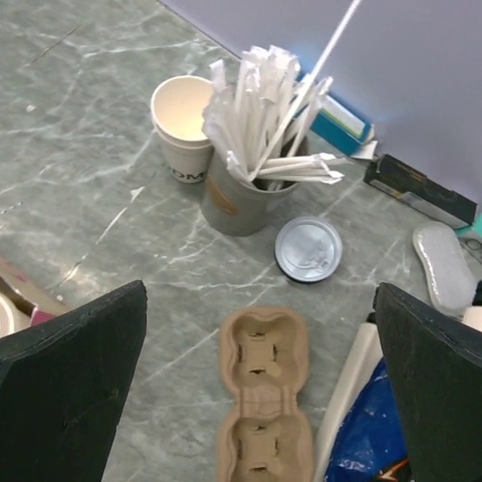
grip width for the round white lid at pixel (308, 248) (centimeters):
9.5
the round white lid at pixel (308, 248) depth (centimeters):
55.8
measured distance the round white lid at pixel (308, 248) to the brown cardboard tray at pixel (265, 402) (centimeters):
21.4
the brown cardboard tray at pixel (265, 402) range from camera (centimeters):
44.3
